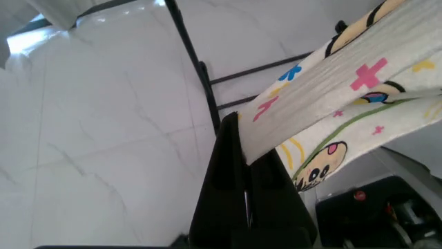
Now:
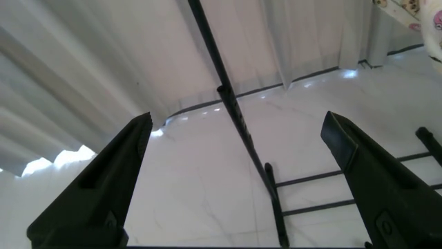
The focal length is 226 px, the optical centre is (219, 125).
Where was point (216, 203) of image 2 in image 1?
[150, 106]
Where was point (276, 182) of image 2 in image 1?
[210, 79]
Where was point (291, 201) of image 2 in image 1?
[225, 96]
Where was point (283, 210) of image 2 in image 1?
[218, 105]
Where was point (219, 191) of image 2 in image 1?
[153, 95]
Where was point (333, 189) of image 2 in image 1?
[263, 82]
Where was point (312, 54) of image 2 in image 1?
out of view
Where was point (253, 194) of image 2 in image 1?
[188, 94]
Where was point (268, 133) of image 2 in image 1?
[200, 31]
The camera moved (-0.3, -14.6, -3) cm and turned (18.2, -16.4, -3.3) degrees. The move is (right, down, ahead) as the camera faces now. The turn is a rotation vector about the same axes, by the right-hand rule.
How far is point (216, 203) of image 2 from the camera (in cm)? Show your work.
Same point in image 1: (150, 106)
Lens distortion: small
Without the rotation = (150, 106) rotated by (-18.2, 16.4, 3.3) degrees = (216, 176)
Shift in y = 176 - 203 = -27 px
Pixels from centre = 176 - 125 = 51 px
Depth = (focal length · move down - pixels from centre · move ahead) / shift = (226 · (-14.6) - 51 · (-3)) / (-27) = (-3299.6 - (-153)) / (-27) = -3146.6 / (-27) = 116.5 cm
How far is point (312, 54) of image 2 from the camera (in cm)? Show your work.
Same point in image 1: out of view, so can't triangulate
Estimated depth ≈ 141.1 cm
